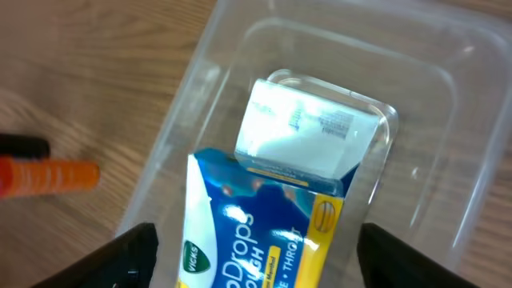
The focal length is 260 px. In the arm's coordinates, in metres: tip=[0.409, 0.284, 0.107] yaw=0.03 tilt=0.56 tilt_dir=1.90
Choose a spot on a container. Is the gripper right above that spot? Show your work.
Container: pixel (414, 54)
Spot straight below the gripper: (266, 220)
Error right in the image ≈ 0.104 m
Error up in the image ≈ 0.112 m
Image right, in the arm's axes = (cos(yaw), sin(yaw)) = (cos(0.03), sin(0.03)) = (1.000, 0.030)
Image up, in the arm's axes = (-sin(yaw), cos(yaw)) = (-0.030, 1.000)
Move = error right × image right + error up × image up = 0.104 × (1.000, 0.030) + 0.112 × (-0.030, 1.000) = (0.101, 0.115) m
New position = tip + move = (0.409, 0.284) + (0.101, 0.115) = (0.510, 0.399) m
Length of the move = √(0.101² + 0.115²) = 0.153 m
Lined up (within 0.02 m)? 0.153 ≥ 0.02, so no
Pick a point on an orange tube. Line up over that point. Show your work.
Orange tube: pixel (43, 177)
Spot straight below the gripper: (266, 220)
Error right in the image ≈ -0.171 m
Error up in the image ≈ 0.018 m
Image right, in the arm's axes = (cos(yaw), sin(yaw)) = (cos(0.03), sin(0.03)) = (1.000, 0.030)
Image up, in the arm's axes = (-sin(yaw), cos(yaw)) = (-0.030, 1.000)
Move = error right × image right + error up × image up = -0.171 × (1.000, 0.030) + 0.018 × (-0.030, 1.000) = (-0.172, 0.013) m
New position = tip + move = (0.409, 0.284) + (-0.172, 0.013) = (0.237, 0.297) m
Length of the move = √((-0.172)² + 0.013²) = 0.172 m
Lined up before the move (within 0.02 m)? 0.172 ≥ 0.02, so no
